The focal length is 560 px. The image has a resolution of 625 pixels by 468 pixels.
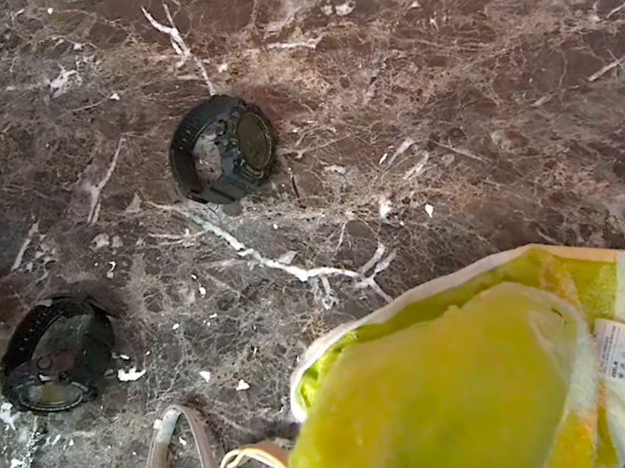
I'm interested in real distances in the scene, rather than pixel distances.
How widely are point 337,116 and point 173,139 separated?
12.5 cm

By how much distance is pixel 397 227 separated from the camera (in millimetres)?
375

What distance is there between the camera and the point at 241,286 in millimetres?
399

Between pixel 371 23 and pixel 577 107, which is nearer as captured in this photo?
pixel 577 107

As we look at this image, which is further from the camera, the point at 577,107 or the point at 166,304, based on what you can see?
the point at 166,304

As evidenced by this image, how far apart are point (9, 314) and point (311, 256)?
0.799 feet

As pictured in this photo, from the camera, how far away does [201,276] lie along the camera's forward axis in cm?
41.1

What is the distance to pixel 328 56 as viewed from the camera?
0.432m

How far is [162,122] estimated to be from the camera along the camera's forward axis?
0.462 metres

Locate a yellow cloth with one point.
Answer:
[467, 394]

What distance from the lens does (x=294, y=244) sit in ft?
1.297

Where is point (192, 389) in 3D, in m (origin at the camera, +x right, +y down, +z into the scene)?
(-0.078, 0.095, 0.390)

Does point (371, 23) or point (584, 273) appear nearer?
point (584, 273)

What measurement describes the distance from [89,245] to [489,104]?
1.038 ft

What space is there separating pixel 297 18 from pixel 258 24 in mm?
34

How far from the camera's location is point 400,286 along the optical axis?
364 millimetres

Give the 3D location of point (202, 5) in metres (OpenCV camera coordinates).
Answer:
(-0.094, -0.187, 0.485)

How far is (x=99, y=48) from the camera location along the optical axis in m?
0.508
